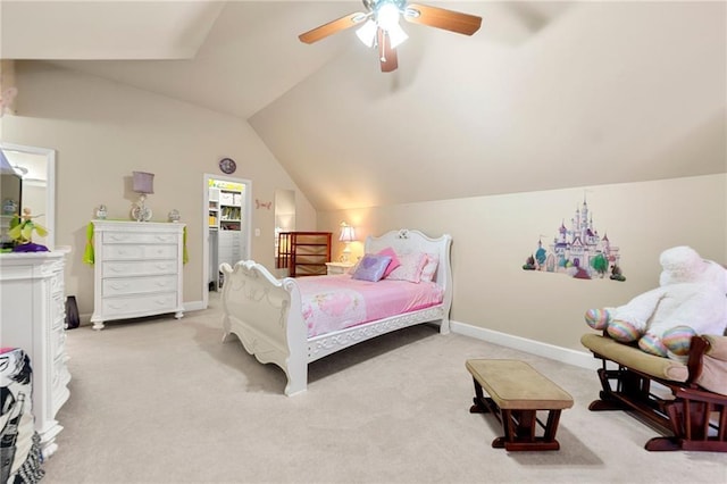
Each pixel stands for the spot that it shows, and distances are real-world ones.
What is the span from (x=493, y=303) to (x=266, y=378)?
8.04ft

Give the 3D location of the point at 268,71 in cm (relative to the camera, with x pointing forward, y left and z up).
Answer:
(341, 109, 196)

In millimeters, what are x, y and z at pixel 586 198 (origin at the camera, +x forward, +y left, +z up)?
(2695, -2019, 396)

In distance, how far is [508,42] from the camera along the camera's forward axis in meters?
2.20

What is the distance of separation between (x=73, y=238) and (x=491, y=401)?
4.71m

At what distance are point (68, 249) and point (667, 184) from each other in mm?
4225

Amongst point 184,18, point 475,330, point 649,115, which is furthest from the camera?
point 475,330

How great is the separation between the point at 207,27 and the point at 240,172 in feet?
7.93

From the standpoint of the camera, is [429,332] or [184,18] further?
[429,332]

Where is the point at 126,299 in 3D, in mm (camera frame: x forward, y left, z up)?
(3559, 2828, -685)

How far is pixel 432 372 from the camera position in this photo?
2.54 m

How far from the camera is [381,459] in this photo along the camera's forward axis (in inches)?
60.0

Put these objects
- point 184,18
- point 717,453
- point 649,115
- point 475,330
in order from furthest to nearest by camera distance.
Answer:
point 475,330
point 184,18
point 649,115
point 717,453

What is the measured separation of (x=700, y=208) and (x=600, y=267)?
2.46ft

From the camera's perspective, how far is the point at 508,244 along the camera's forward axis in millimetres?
3197

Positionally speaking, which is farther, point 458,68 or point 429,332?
point 429,332

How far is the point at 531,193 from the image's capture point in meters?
3.04

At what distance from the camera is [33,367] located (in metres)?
1.40

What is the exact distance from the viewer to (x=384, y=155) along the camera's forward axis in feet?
12.5

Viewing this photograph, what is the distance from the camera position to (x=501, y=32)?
2.17 meters

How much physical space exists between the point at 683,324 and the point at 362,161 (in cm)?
343

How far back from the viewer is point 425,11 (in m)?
1.64

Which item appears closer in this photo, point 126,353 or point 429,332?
point 126,353
